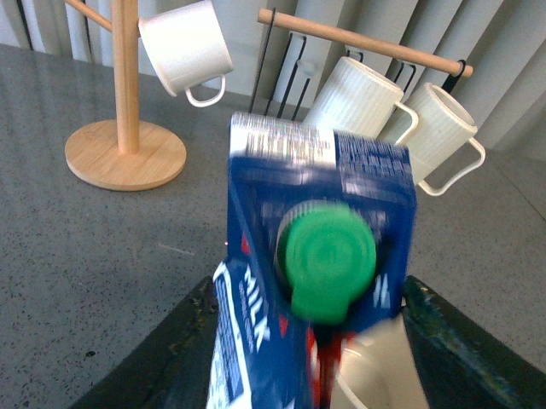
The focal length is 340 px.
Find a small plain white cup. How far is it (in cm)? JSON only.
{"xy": [184, 47], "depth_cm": 29.8}
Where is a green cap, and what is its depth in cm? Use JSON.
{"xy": [326, 256], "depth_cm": 9.1}
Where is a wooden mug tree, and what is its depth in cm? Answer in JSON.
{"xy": [127, 127], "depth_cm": 36.4}
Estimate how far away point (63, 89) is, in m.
0.473
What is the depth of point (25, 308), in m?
0.242
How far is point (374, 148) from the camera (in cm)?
11.1
